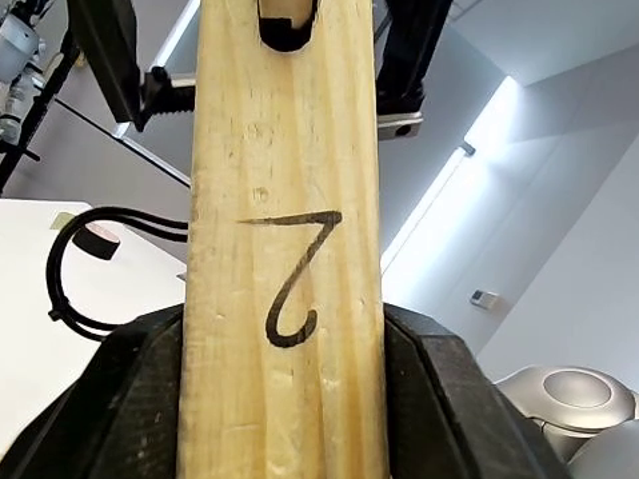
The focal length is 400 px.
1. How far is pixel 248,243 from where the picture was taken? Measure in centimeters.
9
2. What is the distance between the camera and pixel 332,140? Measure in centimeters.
10
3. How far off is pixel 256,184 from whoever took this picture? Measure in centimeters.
9
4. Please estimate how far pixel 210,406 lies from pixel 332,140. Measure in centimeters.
6
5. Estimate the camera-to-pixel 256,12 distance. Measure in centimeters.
11
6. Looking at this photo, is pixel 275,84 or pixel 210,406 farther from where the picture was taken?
pixel 275,84
